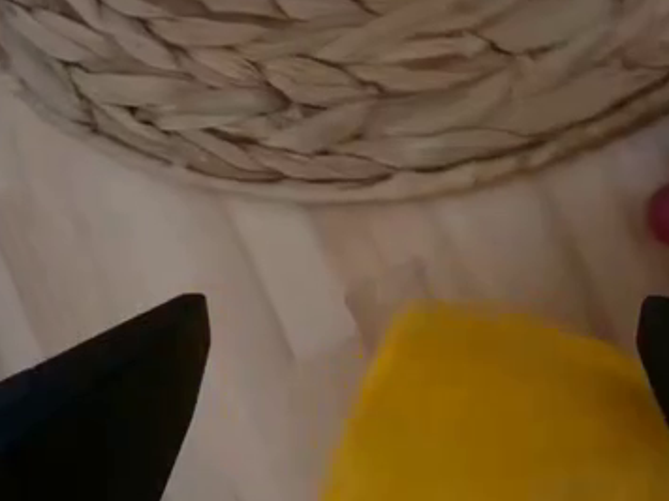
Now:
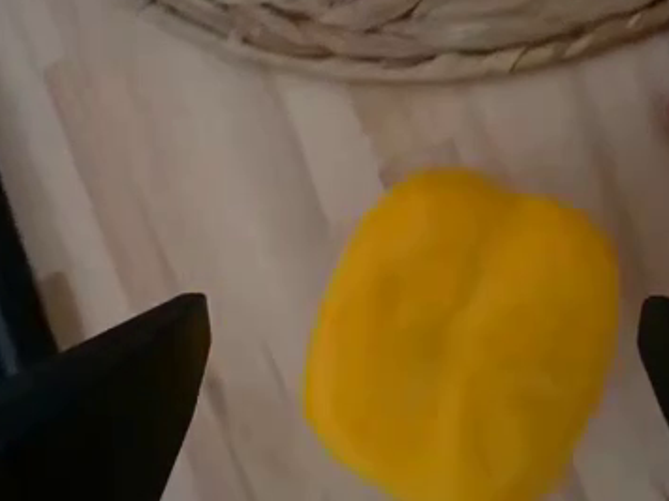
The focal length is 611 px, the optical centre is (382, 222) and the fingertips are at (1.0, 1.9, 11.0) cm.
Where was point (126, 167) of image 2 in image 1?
[74, 306]
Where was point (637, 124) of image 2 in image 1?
[612, 235]
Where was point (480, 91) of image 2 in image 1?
[443, 205]
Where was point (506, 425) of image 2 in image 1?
out of view
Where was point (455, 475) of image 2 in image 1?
out of view
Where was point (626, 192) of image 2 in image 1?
[608, 308]
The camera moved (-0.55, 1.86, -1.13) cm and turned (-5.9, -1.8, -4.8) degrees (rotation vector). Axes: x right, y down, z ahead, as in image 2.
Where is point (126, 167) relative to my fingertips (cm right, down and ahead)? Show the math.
Match in image 1: (74, 306)
Lens distortion: small
Corrected for the turn = (74, 306) rotated by (5.9, 1.8, 4.8) degrees = (96, 217)
Parallax in y = 217 - 167 = 50 px
Pixels from centre = 217 - 222 = -5 px
Depth = (focal length * move down - pixels from centre * move ahead) / parallax = (611 * 1.86 - (-5) * (-1.13)) / 50 = (1136.46 - 5.65) / 50 = 1130.81 / 50 = 22.6 cm
Right of the camera = (x - centre x) * depth / focal length = (126 - 382) * 22.6 / 611 = -9.5 cm
Down from the camera = (y - centre y) * depth / focal length = (167 - 222) * 22.6 / 611 = -2.0 cm
Offset = (right, down, depth) - fingertips = (-9.5, -2.0, 22.6) - (1.0, 1.9, 11.0) = (-10.5, -3.9, 11.6) cm
Is that point where the fingertips would close? no
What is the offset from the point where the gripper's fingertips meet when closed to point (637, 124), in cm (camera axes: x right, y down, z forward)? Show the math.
Match in image 1: (612, 235)
Lens distortion: small
Corrected for the turn = (612, 235) rotated by (5.9, 1.8, 4.8) degrees = (635, 192)
Parallax in y = 192 - 124 = 68 px
Pixels from centre = 192 - 222 = -30 px
Depth = (focal length * move down - pixels from centre * move ahead) / parallax = (611 * 1.86 - (-30) * (-1.13)) / 68 = (1136.46 - 33.9) / 68 = 1102.56 / 68 = 16.2 cm
Right of the camera = (x - centre x) * depth / focal length = (637 - 382) * 16.2 / 611 = 6.8 cm
Down from the camera = (y - centre y) * depth / focal length = (124 - 222) * 16.2 / 611 = -2.6 cm
Offset = (right, down, depth) - fingertips = (6.8, -2.6, 16.2) - (1.0, 1.9, 11.0) = (5.8, -4.5, 5.2) cm
Is that point where the fingertips would close? no
